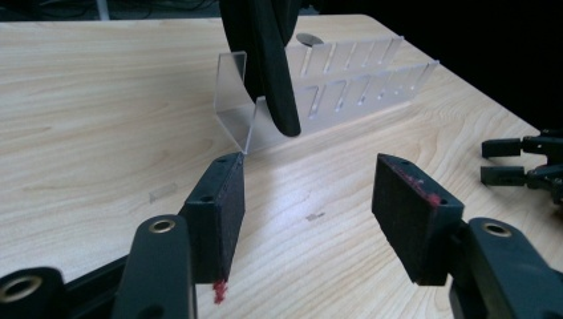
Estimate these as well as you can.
Q1. Say the depth of the surface at (347,52).
A1. That's 0.362 metres.

Q2. Guess how far the surface at (77,134) is from the lens.
A2. 0.240 metres or so.

Q3. How much is the distance from the surface at (450,157) to the surface at (19,108)?
A3. It comes to 0.455 metres.

Q4. Depth comparison between the surface at (356,110) and the surface at (429,189): which is farther?
A4. The surface at (356,110), by depth.

Q5. Which is more close to camera, the surface at (19,108) or the surface at (450,157)?
A5. The surface at (19,108), by the look of it.

Q6. please estimate depth for the surface at (526,170)
A6. Roughly 0.386 metres.

